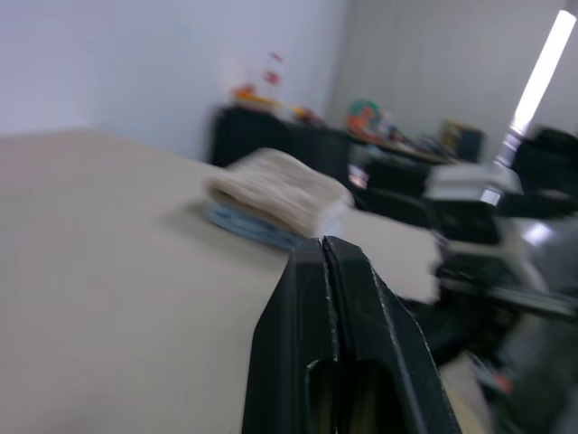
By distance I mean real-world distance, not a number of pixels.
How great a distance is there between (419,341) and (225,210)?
1.437 ft

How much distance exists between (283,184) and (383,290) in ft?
1.389

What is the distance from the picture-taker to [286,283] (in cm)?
7.4

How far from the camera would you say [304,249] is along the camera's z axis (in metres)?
0.087

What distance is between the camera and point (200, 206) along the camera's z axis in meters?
0.539

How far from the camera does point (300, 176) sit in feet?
1.693

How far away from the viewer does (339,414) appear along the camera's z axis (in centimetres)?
6.1

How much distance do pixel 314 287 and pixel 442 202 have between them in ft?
0.547

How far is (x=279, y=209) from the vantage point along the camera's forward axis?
1.476ft

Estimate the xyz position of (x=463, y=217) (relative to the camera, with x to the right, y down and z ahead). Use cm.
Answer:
(10.3, -0.1, 20.9)

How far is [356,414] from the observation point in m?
0.061

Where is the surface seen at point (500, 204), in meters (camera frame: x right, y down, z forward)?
(0.119, -0.008, 0.199)

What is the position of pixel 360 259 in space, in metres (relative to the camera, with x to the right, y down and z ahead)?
(0.015, 0.009, 0.077)

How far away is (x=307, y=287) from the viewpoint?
0.069 meters

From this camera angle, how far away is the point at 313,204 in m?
0.463
